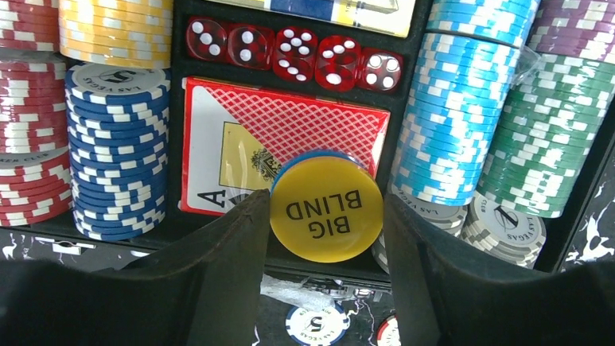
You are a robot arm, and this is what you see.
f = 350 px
Check the distance from my fingertips to the yellow disc near [326, 212].
0.3 in, roughly.
